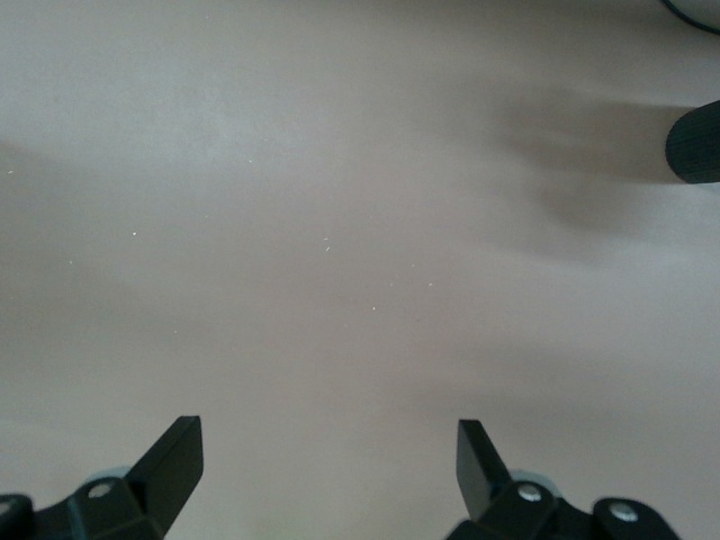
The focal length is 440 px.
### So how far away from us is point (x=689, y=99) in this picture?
Close to 54.7 centimetres.

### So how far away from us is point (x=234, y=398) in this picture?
Close to 63.1 centimetres.

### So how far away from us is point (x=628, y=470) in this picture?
Close to 61.5 centimetres.

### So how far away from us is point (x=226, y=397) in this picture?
Close to 63.1 centimetres.

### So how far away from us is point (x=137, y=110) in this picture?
Close to 58.1 centimetres.

